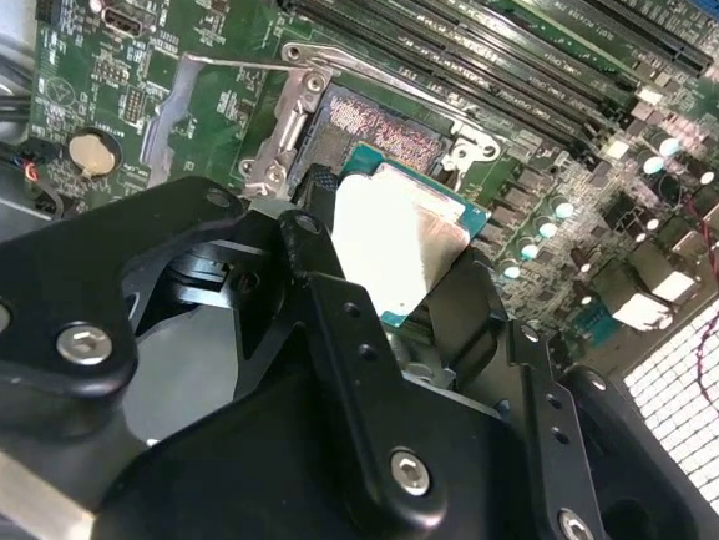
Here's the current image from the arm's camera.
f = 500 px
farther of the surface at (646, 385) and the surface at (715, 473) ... The surface at (646, 385)
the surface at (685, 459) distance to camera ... 8 in
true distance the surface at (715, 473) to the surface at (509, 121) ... 6 in
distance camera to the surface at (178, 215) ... 4 in
